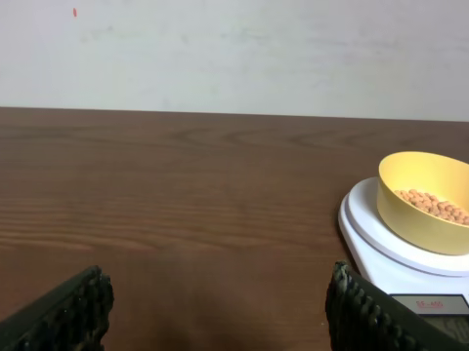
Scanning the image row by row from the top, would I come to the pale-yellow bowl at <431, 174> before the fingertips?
yes
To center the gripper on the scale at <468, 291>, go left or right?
right
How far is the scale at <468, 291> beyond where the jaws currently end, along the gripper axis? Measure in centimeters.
12.9
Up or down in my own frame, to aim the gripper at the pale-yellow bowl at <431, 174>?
down
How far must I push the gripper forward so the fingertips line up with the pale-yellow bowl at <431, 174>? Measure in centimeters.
23.6
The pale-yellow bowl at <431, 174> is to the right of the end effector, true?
yes
